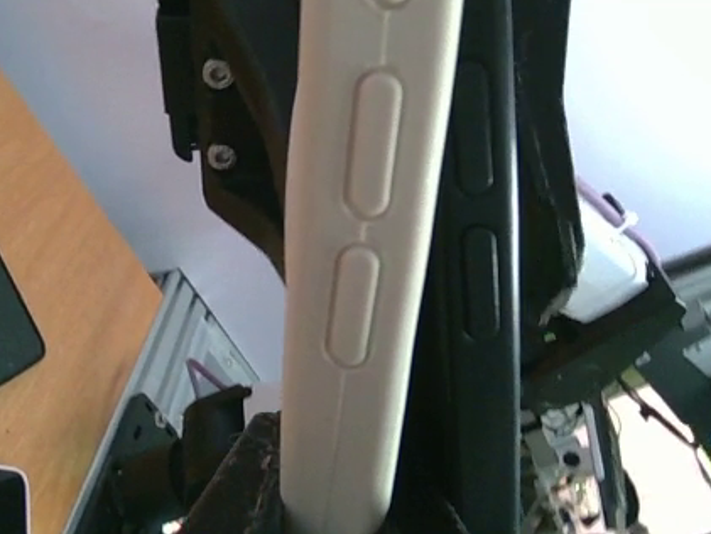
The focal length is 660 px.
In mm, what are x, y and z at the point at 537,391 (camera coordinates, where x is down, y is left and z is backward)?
(81, -119, -447)

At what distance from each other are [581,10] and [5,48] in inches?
23.46

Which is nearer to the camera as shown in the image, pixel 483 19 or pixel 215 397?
pixel 483 19

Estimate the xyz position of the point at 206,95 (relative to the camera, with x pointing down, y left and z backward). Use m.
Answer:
(-0.040, 0.035, -0.150)

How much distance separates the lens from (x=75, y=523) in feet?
1.663

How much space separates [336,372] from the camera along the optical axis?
6.1cm

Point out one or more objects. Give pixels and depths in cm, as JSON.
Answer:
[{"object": "pale phone case", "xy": [375, 152], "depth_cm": 5.3}, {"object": "black phone", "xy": [485, 237], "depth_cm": 6.9}]

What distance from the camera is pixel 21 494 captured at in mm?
457

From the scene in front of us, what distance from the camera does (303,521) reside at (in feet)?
0.230

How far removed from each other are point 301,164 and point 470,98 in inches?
0.88

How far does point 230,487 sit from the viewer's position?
0.232 ft

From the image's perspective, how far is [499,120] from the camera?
68 millimetres

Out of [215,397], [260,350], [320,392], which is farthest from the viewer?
[260,350]

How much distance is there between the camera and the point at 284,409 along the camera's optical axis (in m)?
0.065

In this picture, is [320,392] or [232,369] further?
[232,369]

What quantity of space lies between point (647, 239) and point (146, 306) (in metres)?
0.593

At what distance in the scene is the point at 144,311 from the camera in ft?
2.338
